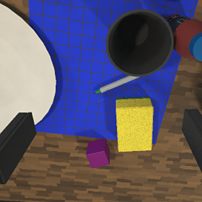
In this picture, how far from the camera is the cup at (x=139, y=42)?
Roughly 312 millimetres from the viewpoint.

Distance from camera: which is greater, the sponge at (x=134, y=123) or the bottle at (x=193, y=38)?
The sponge is the farther one.

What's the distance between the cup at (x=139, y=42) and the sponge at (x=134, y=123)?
Roughly 145 millimetres.

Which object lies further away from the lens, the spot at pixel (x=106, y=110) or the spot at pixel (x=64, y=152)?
The spot at pixel (x=64, y=152) is more distant.

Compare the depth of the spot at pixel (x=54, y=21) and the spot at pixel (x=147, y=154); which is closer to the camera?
The spot at pixel (x=54, y=21) is nearer.

